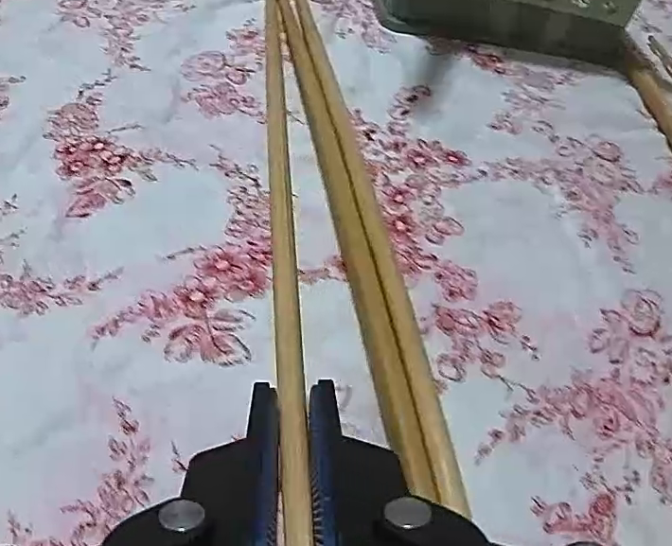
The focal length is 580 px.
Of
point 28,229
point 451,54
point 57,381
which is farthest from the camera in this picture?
point 451,54

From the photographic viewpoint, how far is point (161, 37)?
0.211m

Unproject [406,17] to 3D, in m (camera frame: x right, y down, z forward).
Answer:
(0.033, -0.112, 0.240)

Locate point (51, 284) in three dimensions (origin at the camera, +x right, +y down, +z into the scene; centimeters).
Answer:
(-7.4, 0.3, 14.0)

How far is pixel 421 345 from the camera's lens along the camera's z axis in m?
0.145

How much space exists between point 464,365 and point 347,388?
0.032 metres

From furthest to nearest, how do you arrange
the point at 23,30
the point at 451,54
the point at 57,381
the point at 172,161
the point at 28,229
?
the point at 451,54 > the point at 23,30 > the point at 172,161 > the point at 28,229 > the point at 57,381

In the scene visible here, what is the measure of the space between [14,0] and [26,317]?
0.172 m

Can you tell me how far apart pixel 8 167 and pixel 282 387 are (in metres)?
0.110

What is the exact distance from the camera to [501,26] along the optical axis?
9.66 inches

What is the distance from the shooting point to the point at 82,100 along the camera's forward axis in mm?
182

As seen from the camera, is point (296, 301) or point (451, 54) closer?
point (296, 301)

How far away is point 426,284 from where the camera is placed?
0.530 feet

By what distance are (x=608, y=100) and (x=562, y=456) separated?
7.05 inches

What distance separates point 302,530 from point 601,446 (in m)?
0.082

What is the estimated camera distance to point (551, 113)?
0.226 meters

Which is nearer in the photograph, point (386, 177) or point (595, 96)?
point (386, 177)

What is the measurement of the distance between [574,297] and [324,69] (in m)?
0.120

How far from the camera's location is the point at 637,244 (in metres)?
0.188

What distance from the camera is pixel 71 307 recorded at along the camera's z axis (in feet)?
0.450

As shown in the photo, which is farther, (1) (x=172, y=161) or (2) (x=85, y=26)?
(2) (x=85, y=26)

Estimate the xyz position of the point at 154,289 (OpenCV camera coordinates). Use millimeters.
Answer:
(-46, 4, 145)

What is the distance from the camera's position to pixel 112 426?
12.2 cm
